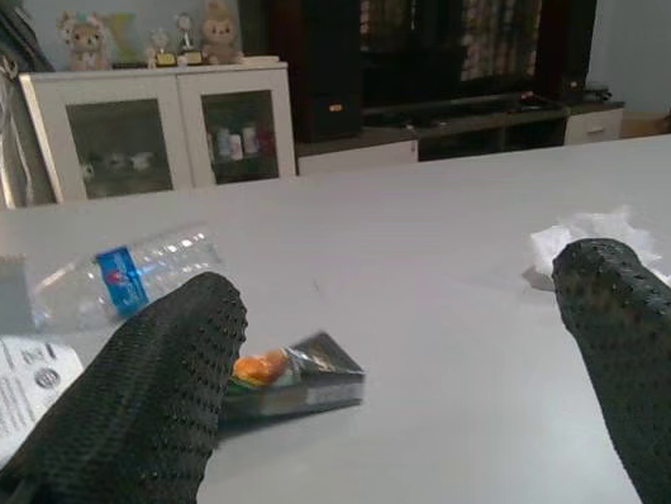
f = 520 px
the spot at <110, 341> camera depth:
2.9in
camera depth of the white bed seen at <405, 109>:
white bed not visible
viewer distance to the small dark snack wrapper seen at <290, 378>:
10.1in
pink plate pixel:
not in frame
